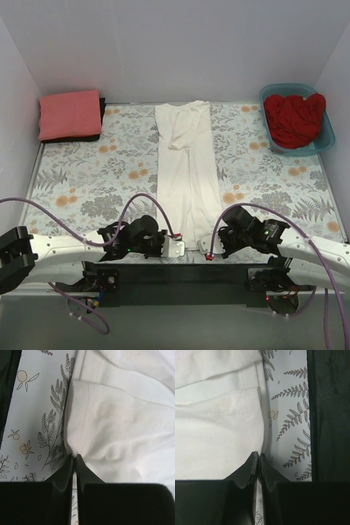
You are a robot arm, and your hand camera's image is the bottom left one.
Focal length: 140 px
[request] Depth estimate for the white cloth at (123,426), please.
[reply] 15.9 cm.
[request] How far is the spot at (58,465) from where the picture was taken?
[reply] 15.1 cm.
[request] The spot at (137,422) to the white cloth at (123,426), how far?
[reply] 1.8 cm.
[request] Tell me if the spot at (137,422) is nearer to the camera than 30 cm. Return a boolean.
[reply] True
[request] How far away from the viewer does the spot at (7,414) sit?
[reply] 11.7 cm.
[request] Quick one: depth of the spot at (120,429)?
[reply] 15.9 cm.
